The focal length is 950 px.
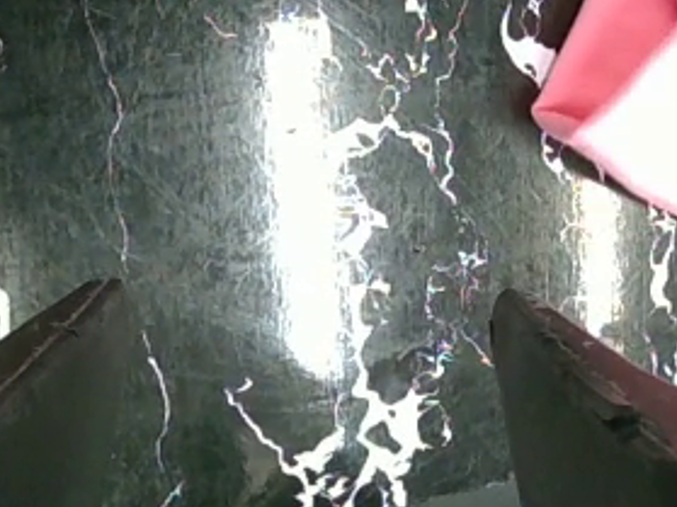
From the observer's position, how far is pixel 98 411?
0.132 metres

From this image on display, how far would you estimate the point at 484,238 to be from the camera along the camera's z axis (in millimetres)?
373

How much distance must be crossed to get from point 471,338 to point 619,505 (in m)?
0.289

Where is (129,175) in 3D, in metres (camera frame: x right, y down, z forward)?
(-0.072, -0.027, 0.323)

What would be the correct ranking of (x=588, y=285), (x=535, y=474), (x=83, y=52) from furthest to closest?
(x=588, y=285), (x=83, y=52), (x=535, y=474)

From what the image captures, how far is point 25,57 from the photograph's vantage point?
0.303 meters

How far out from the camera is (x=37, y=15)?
0.301 m

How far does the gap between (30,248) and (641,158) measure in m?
0.227

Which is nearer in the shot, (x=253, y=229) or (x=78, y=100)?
(x=78, y=100)

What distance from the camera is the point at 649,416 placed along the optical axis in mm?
96

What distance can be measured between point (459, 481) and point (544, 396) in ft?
0.929

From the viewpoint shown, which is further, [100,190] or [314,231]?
[314,231]

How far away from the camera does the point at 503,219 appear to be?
1.228ft

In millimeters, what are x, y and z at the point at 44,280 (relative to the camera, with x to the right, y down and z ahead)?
(-100, 9, 322)

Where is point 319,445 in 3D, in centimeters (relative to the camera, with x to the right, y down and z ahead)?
(-0.8, 7.4, 37.1)

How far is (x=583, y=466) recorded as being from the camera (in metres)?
0.107

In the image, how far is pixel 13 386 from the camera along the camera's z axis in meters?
0.100

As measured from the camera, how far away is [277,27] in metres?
0.328

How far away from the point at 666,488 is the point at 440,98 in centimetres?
28.3

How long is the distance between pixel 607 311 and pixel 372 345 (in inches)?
4.16

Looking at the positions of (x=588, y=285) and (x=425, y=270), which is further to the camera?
(x=588, y=285)

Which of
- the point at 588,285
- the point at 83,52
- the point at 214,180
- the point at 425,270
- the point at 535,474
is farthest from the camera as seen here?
the point at 588,285

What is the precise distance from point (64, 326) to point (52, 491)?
0.069ft
